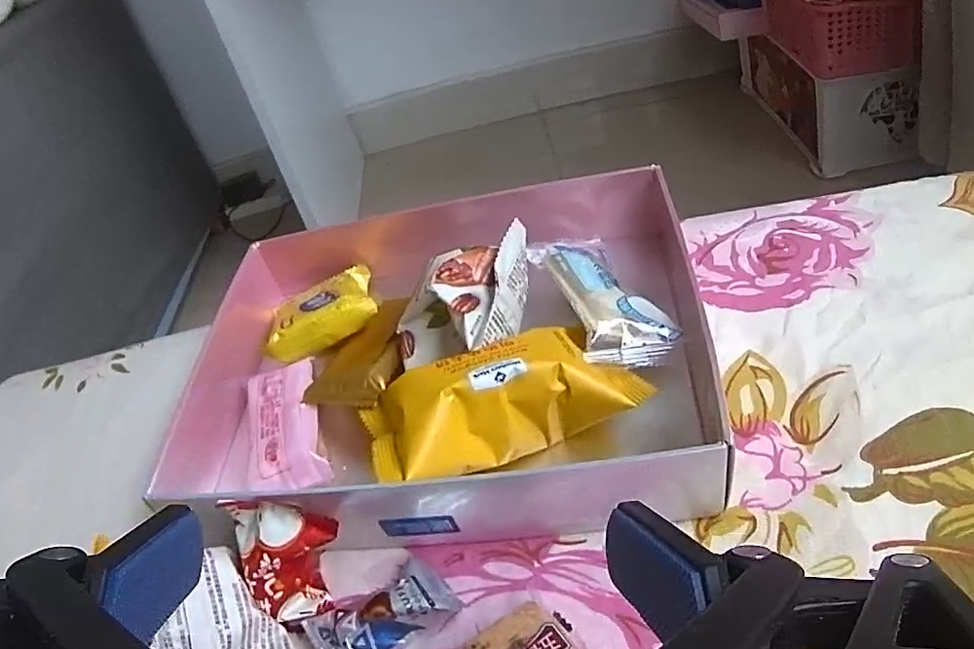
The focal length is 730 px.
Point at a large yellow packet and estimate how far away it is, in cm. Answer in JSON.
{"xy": [494, 405], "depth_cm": 28.7}
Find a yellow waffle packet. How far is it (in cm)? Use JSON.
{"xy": [326, 313], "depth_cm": 36.8}
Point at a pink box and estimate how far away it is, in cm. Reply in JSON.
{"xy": [553, 489], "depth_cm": 25.7}
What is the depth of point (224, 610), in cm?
26.0
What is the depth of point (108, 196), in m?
0.88
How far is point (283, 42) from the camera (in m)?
0.93
